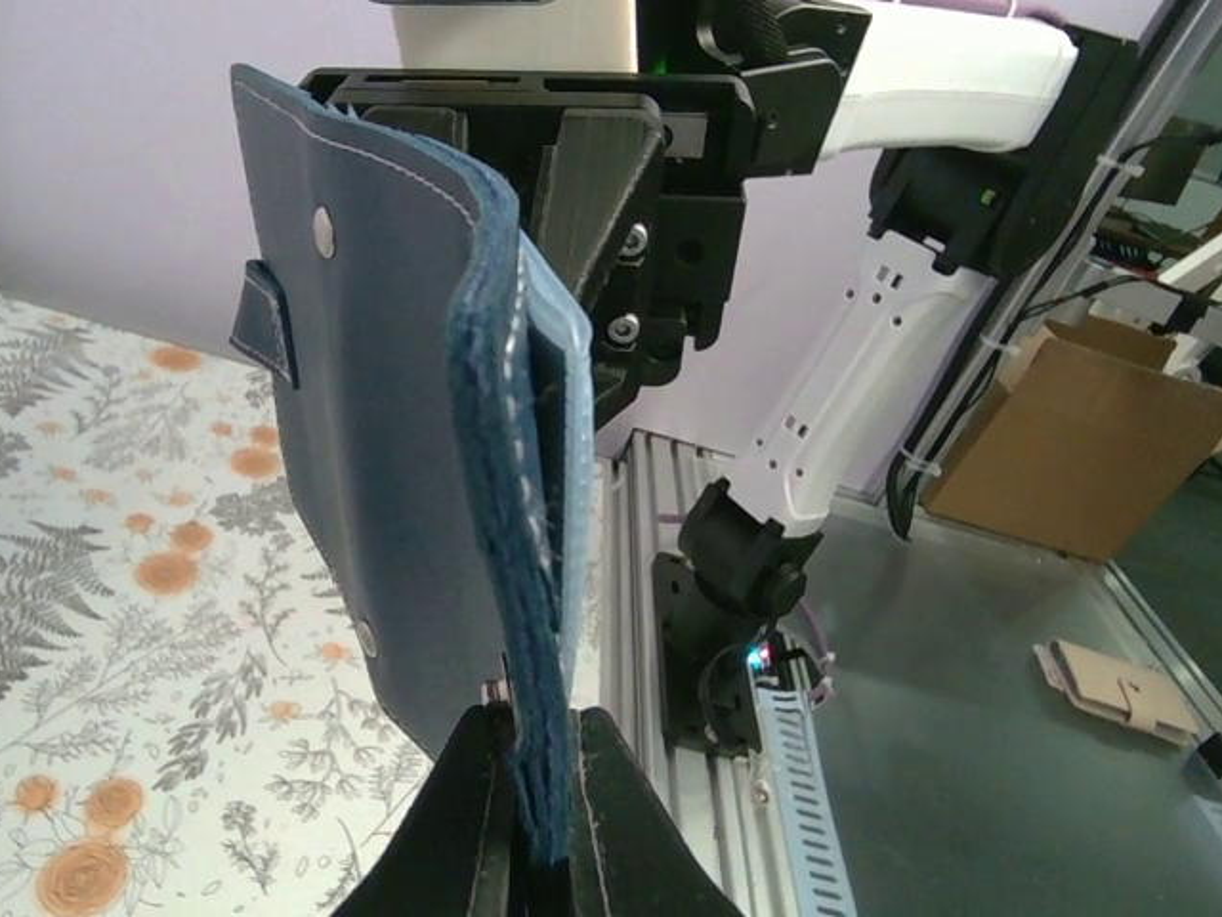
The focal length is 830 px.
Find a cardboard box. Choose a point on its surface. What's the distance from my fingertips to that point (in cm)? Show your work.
Where the fingertips would meet: at (540, 755), depth ≈ 9.5 cm
Cardboard box: at (1091, 430), depth ≈ 84.3 cm
Ahead = object depth - fingertip depth = 84.3 - 9.5 = 74.8 cm
Right of the fingertips ≈ 58.2 cm
Down from the fingertips ≈ -6.1 cm
Straight-line distance = √(ahead² + right² + down²) = √(74.8² + 58.2² + (-6.1)²) = 95.0 cm
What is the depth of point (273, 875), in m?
0.429
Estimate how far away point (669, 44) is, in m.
0.255
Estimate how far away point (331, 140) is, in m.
0.103
